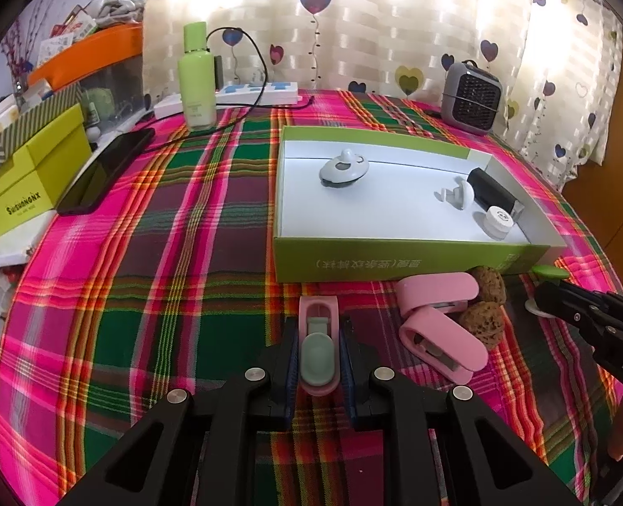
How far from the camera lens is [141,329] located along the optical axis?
119 mm

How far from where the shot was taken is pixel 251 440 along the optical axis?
5.7 cm

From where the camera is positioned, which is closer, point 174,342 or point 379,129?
point 174,342

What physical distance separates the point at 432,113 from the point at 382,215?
395mm

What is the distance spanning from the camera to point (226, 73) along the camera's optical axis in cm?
43.6

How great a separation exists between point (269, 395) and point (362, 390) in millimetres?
30

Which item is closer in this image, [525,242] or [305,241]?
[305,241]

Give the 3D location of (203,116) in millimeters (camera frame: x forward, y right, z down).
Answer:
(278, -140, -178)

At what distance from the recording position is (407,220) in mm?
186

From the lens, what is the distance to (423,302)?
12.0 cm

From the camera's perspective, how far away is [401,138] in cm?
22.0

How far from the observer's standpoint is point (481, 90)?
0.31 m

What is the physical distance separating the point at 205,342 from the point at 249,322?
0.085 ft

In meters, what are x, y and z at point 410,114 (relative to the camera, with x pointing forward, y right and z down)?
(0.390, 0.176, -0.250)

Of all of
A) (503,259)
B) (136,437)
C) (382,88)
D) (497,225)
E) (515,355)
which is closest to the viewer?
(136,437)

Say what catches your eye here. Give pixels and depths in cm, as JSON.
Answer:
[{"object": "green bottle", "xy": [196, 89], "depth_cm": 24.8}, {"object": "black phone", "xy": [104, 172], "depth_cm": 21.2}, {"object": "plaid tablecloth", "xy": [151, 267], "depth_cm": 14.7}, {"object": "grey disc", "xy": [343, 172], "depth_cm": 19.2}, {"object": "power strip", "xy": [255, 92], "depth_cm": 34.2}, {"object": "green-walled box", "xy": [385, 263], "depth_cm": 13.6}]

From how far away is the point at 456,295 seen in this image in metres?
0.12

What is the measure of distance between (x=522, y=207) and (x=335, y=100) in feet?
1.16
